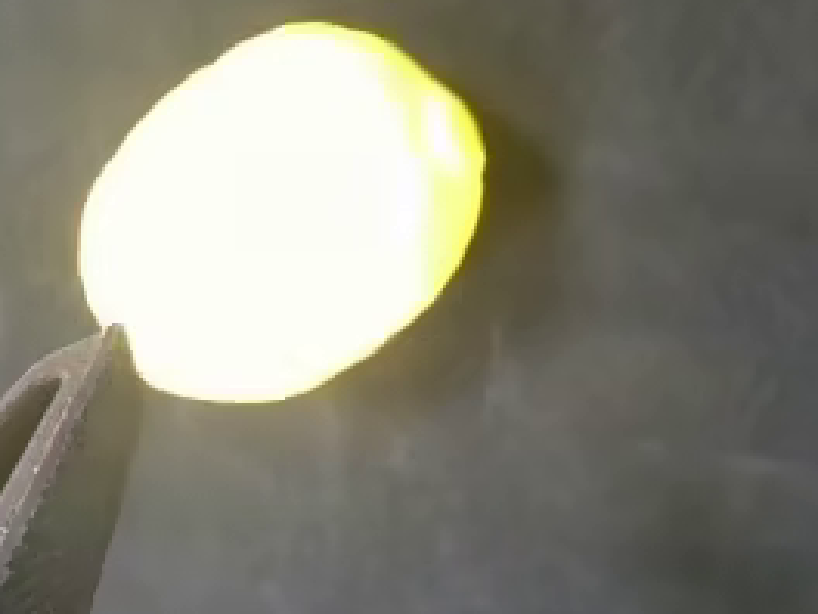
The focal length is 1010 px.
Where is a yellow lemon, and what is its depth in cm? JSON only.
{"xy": [286, 196], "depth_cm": 17.4}
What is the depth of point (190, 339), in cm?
18.8
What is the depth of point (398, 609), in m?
0.256
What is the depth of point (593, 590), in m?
0.237
